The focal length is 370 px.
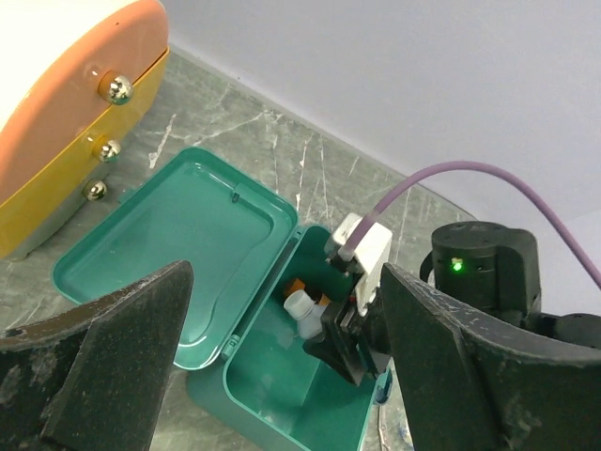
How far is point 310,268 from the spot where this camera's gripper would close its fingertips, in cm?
34.5

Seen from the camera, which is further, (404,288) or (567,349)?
(404,288)

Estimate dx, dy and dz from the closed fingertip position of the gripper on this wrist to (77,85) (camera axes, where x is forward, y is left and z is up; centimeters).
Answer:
(7.0, 13.5, 10.5)

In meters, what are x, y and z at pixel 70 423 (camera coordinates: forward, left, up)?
(0.074, 0.047, -0.040)

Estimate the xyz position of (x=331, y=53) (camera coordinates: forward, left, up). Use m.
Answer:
(0.592, -0.051, 0.283)

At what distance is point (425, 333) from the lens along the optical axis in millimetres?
101

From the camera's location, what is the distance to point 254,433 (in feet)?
1.209

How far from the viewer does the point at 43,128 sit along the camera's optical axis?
21.4 cm

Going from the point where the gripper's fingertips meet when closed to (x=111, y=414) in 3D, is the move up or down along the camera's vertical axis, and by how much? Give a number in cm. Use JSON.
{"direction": "down", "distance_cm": 2.7}

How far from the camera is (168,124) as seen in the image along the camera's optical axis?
20.52 inches

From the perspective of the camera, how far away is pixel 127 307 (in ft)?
0.318

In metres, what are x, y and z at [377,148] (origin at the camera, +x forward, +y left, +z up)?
(0.764, -0.161, 0.164)

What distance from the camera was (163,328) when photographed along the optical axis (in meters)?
0.123

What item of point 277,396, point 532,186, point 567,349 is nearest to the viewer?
point 567,349

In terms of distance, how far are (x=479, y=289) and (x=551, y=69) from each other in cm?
50.5

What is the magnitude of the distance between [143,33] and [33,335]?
25.7 centimetres

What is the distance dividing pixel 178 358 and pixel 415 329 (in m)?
0.249

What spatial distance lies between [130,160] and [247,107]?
0.763ft

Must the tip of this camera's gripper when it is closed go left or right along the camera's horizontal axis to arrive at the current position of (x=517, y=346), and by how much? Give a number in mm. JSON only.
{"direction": "right", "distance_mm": 41}

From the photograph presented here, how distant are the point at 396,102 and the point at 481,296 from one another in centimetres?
48.6

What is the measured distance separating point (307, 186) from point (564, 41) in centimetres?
43.8

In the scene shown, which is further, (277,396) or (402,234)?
(402,234)

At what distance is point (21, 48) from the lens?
0.191m

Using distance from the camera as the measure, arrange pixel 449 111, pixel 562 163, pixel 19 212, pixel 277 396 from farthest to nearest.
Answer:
pixel 562 163 > pixel 449 111 > pixel 277 396 > pixel 19 212

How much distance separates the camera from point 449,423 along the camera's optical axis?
85mm

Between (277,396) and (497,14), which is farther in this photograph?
(497,14)

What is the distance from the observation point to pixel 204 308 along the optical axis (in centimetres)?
34.9
